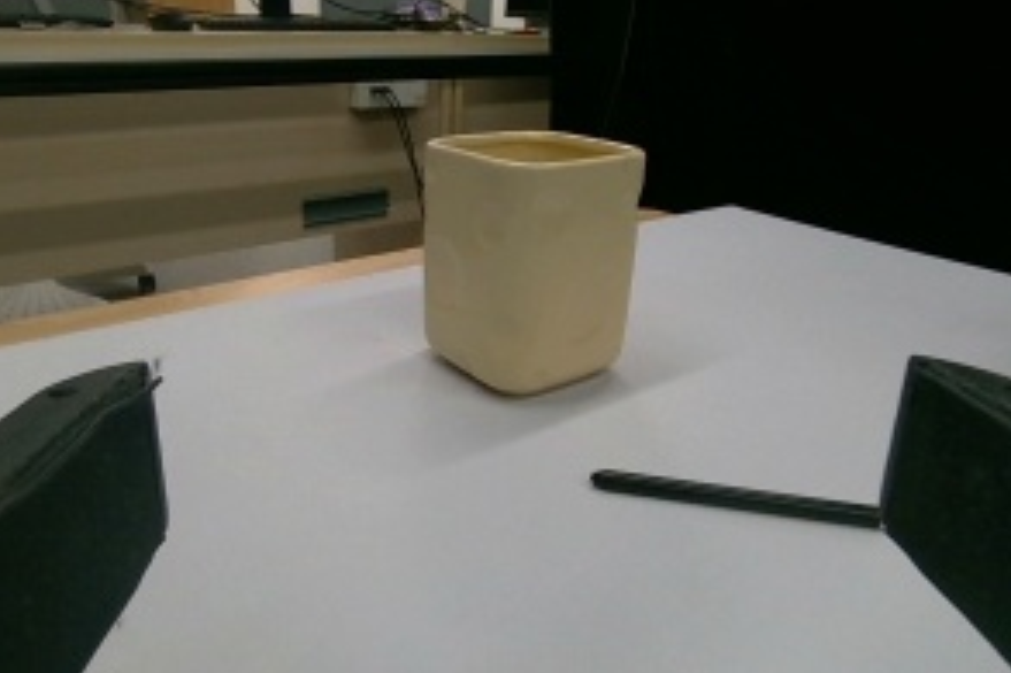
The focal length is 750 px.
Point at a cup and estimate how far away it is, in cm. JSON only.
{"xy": [529, 191], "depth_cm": 30.5}
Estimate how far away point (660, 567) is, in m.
0.244
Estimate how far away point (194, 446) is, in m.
0.307
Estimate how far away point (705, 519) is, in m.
0.268
